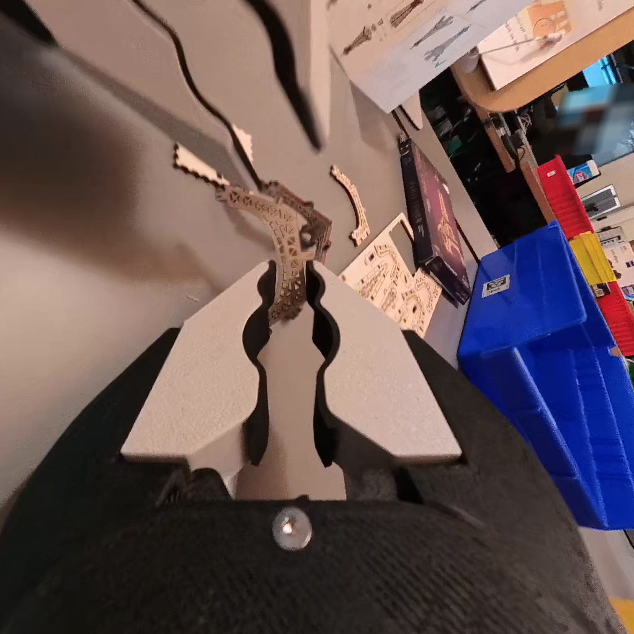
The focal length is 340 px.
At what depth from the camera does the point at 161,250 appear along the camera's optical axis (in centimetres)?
13.2

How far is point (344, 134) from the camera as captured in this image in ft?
0.982

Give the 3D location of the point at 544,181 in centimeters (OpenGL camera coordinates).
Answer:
(108.1, 66.8, -166.9)

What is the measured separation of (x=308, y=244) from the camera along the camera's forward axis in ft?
0.575

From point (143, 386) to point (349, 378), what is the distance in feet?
0.155

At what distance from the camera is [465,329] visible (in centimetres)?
36.9

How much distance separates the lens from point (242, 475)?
0.135m

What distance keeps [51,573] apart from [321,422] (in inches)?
1.94

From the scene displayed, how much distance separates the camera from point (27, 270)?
0.317ft

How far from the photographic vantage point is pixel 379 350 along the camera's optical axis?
0.293ft

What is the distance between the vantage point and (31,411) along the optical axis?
90 mm

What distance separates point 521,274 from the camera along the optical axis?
0.401m

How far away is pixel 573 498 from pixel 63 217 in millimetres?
440

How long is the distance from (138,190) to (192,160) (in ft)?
0.117

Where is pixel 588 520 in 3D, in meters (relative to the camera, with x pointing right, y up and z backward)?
(0.245, -0.182, -0.345)

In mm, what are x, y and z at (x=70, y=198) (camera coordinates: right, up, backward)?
(-88, 43, -111)

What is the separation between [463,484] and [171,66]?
0.364ft

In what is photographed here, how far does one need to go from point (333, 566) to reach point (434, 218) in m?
0.362
